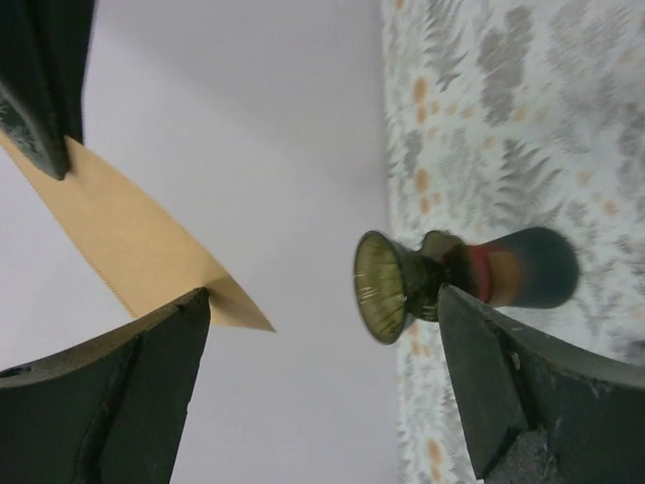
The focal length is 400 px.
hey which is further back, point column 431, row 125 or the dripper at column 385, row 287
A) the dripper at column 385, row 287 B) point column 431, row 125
B
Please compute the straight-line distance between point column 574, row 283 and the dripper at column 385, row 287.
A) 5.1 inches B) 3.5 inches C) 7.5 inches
C
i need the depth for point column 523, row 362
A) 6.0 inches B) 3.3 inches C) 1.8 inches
B
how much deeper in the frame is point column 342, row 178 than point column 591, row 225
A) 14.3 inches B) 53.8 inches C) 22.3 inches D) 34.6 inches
A
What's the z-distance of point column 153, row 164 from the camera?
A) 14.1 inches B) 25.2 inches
B
